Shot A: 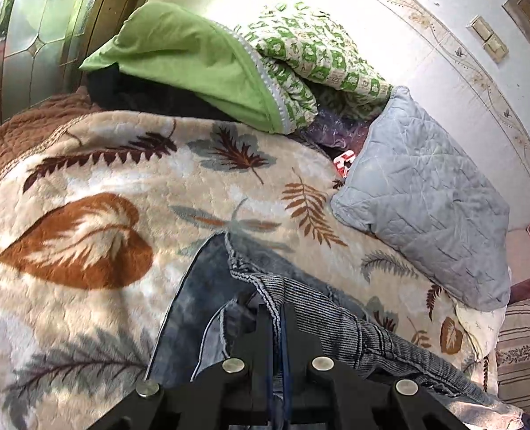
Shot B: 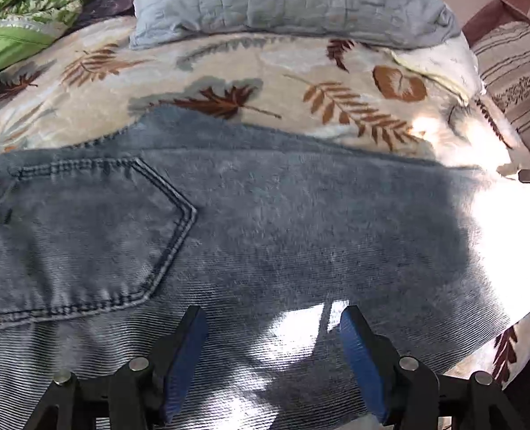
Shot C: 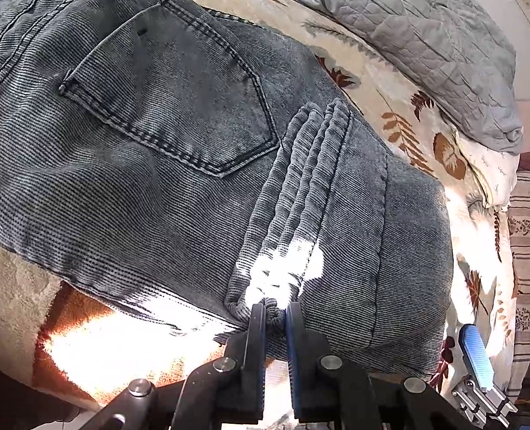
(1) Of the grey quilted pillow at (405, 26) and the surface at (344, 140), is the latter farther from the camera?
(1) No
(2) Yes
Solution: 1
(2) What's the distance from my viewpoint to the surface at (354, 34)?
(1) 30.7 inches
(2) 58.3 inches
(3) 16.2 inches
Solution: 3
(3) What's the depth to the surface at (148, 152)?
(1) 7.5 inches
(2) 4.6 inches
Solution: 2
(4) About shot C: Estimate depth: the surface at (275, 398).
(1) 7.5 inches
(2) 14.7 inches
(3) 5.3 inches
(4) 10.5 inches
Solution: 3
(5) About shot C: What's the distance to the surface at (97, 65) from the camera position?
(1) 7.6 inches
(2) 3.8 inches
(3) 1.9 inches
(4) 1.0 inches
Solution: 2
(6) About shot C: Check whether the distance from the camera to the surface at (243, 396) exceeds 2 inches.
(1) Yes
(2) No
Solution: 1
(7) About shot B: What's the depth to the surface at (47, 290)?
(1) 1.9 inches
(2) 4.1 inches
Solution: 2
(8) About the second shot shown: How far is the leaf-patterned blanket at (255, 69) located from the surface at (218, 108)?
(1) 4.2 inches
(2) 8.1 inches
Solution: 1
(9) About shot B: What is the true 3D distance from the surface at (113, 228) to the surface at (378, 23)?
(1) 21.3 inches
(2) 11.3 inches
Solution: 1
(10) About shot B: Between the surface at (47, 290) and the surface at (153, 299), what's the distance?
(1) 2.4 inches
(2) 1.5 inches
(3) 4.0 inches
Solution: 1
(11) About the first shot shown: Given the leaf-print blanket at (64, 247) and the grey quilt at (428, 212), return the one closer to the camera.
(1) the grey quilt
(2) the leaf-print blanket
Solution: 2
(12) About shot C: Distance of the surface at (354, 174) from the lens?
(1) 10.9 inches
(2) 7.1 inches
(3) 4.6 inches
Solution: 2
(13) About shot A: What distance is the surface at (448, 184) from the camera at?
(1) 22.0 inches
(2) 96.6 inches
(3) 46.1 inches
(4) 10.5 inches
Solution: 1
